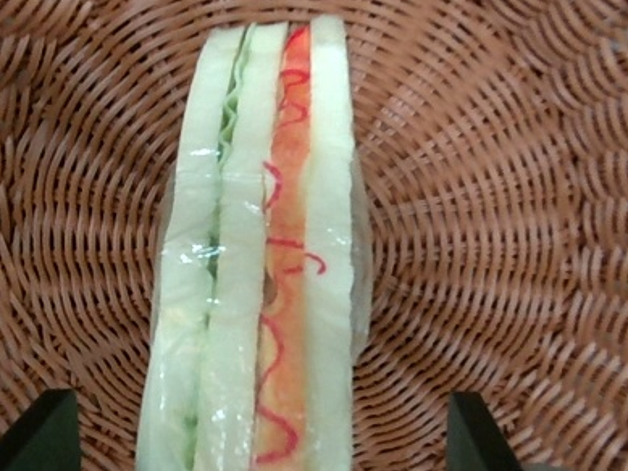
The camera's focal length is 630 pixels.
Report the depth value at the basket at (570, 128).
224mm

I need the depth offset of the spot at (123, 87) relative to the spot at (178, 328), please.
72mm

Estimate, in the real 3D scene, the distance from the sandwich at (259, 320) to the basket at (570, 128).
142mm

